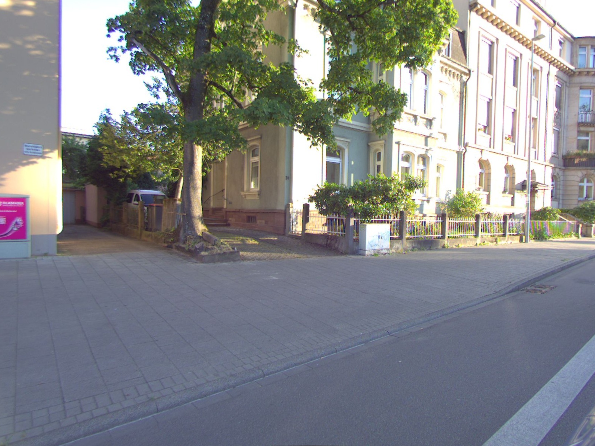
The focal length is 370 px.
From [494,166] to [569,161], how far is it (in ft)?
41.9

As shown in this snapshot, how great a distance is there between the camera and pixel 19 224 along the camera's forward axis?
823 cm

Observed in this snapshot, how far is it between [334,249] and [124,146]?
286 inches

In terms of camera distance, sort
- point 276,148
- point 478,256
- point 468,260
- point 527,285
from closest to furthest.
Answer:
point 527,285 < point 468,260 < point 478,256 < point 276,148

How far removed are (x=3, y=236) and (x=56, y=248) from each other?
8.51 feet

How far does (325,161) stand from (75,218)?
63.2ft

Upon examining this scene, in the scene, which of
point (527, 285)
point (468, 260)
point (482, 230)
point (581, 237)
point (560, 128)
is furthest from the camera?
point (560, 128)

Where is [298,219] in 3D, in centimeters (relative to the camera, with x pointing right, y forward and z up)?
(3, 1395, 15)

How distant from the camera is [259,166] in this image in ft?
52.4

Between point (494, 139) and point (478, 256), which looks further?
point (494, 139)

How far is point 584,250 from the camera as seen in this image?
585 inches

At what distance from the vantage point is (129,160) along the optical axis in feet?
39.7

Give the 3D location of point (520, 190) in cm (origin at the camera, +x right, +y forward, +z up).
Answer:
(1618, 2605, 226)

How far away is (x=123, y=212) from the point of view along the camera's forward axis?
1655 cm

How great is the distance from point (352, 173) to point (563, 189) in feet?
81.4

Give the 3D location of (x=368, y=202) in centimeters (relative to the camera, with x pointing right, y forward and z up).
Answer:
(241, 1235, 69)

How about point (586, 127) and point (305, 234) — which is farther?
point (586, 127)

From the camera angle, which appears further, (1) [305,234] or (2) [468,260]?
(1) [305,234]

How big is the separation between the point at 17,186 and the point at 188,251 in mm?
3911

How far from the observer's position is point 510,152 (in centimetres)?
2468

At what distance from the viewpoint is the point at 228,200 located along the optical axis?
1855 centimetres

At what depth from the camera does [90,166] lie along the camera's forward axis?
19.2 meters

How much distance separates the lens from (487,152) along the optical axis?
22.9 meters
